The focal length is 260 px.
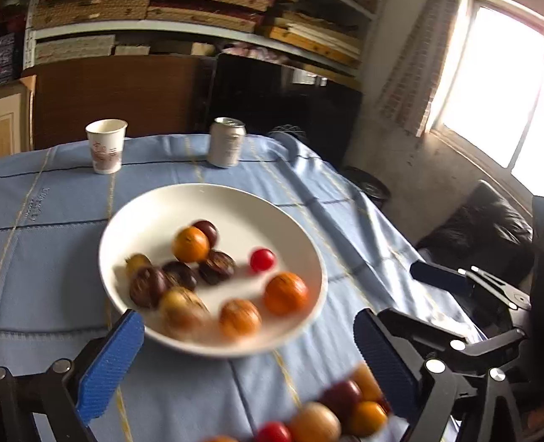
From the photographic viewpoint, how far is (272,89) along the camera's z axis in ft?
3.977

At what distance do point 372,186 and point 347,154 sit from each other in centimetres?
38.9

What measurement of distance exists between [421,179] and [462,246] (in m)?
0.514

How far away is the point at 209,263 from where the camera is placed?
0.871 feet

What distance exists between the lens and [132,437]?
127mm

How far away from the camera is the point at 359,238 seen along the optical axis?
1.466ft

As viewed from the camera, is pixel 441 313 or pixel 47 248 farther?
pixel 441 313

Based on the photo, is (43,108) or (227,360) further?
(43,108)

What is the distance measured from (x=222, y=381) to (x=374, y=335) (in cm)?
16.7

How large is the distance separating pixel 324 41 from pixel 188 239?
4.924 ft

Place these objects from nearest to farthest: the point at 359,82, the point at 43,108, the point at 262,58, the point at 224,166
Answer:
the point at 224,166 < the point at 43,108 < the point at 262,58 < the point at 359,82

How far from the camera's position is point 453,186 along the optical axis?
1188mm

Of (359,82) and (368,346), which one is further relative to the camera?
(359,82)

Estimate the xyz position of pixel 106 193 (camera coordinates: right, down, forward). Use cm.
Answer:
(-25.7, -4.8, 34.5)

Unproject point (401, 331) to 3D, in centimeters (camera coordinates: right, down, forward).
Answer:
(7.0, 5.6, 11.6)

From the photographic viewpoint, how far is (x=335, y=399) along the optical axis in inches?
7.29

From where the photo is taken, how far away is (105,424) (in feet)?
0.413

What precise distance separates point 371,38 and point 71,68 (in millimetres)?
1796

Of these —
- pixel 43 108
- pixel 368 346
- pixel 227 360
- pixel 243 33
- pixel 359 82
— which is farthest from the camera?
pixel 359 82

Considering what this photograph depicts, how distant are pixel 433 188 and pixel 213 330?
58.99 inches

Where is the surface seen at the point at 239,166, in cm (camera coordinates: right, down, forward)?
(-6.6, -11.4, 53.0)

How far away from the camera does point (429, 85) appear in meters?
1.072

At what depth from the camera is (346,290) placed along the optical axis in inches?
13.29
